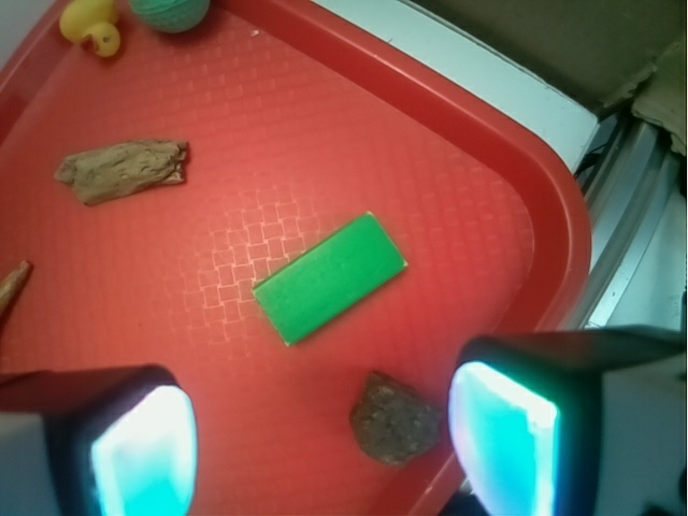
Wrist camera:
What is the depth value of the surface at (85, 112) (centimetres)? Roughly is fine. Digits only.
17
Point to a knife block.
can't see any knife block
Measure the straight-line distance from the rock at (397, 420) to the surface at (532, 176). (Unit: centimetres) Roughly is fine. Digits only.
12
Say the depth of the surface at (224, 151). (Unit: centimetres) Roughly is fine. Digits only.
17
